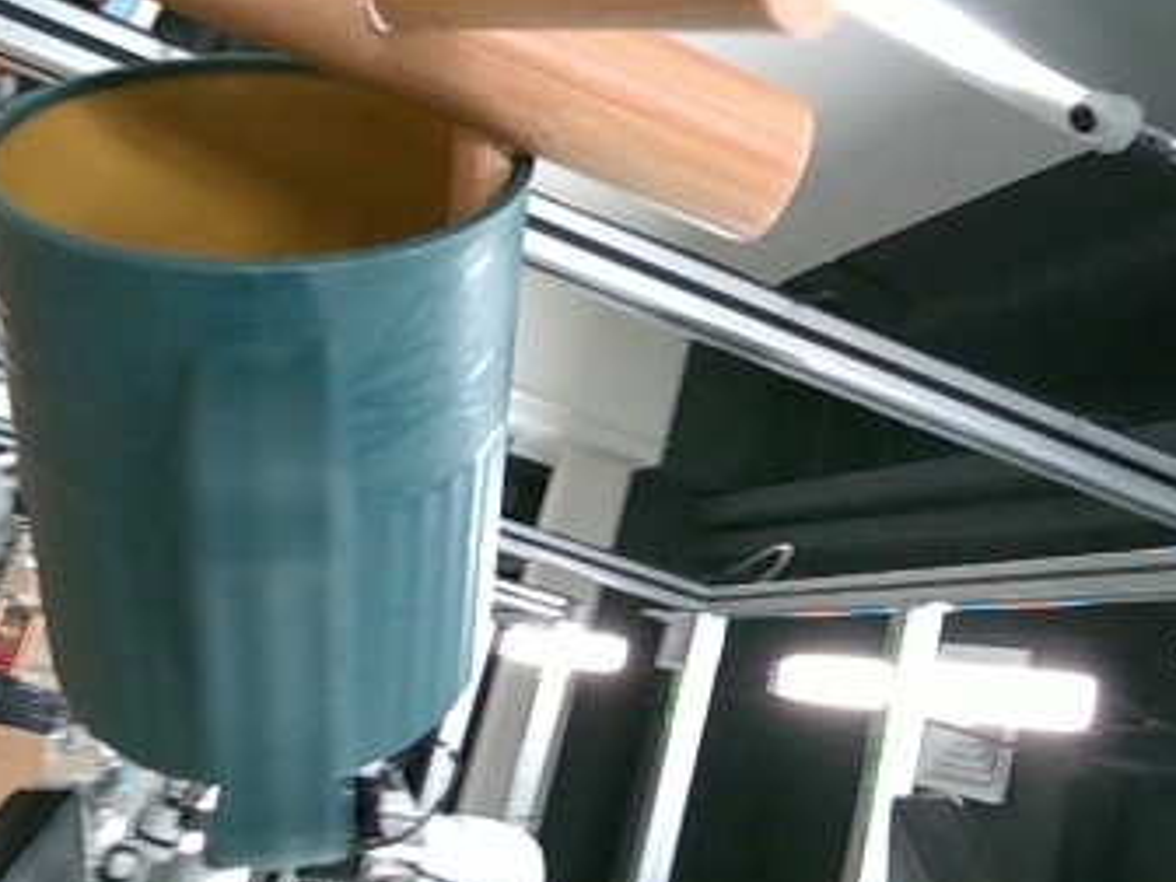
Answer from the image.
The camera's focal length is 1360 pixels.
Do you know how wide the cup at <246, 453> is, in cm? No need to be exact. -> About 7 cm, judging by the image.
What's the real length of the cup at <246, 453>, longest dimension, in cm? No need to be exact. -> Looks like 12 cm.
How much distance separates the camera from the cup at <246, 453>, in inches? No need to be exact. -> 7 in or so.
